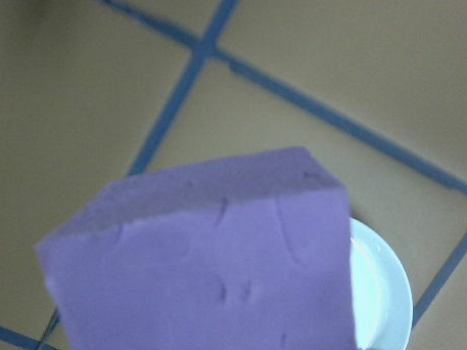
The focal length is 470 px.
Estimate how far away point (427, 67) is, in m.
0.32
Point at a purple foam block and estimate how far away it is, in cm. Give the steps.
Pixel: (198, 280)
Endpoints: (50, 292), (349, 272)
Size in pixels = sqrt((349 - 50)**2 + (292 - 272)**2) = 300 px
Real size ~ 6.1 cm
Depth = focal length * real size / size in pixels = 470 * 6.1 / 300 = 9.6 cm
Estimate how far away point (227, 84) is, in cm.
31.1
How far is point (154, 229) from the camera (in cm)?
9.5
